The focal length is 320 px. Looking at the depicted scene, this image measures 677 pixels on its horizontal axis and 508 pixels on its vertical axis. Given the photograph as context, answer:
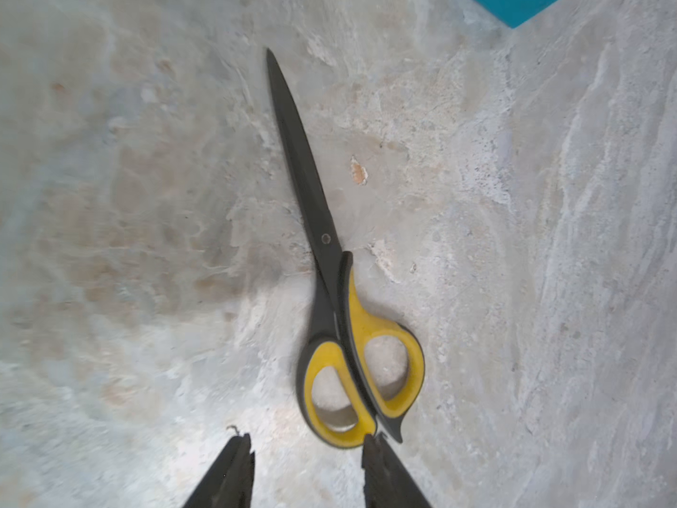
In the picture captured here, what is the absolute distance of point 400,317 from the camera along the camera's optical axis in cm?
15.9

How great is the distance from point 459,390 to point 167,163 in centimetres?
17.5

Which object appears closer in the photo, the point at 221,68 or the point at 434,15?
the point at 221,68

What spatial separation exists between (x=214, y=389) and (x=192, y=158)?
0.09 metres

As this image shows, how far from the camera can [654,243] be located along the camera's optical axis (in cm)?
22.1

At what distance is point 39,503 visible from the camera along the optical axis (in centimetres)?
11.0

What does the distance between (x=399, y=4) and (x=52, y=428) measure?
213 millimetres

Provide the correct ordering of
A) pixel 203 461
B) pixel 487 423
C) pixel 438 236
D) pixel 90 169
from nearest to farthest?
pixel 90 169
pixel 203 461
pixel 438 236
pixel 487 423

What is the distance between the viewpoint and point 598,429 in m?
0.22

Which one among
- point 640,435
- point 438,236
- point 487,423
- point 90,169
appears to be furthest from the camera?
point 640,435

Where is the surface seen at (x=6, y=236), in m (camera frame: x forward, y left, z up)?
(0.100, 0.115, 0.006)

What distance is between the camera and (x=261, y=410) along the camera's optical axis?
5.46 inches

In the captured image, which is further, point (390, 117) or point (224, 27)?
point (390, 117)

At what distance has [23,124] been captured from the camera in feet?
0.33

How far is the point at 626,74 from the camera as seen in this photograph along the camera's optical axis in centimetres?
19.6

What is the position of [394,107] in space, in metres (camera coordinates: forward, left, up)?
(0.147, -0.024, 0.061)

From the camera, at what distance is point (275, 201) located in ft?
0.43

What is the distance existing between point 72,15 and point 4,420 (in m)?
0.14

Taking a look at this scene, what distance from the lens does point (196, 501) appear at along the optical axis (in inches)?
2.54

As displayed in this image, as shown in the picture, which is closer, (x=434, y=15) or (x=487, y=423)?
(x=434, y=15)

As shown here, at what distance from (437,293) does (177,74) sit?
0.14 m

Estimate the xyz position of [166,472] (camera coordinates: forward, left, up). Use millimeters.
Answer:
(126, 73, -86)
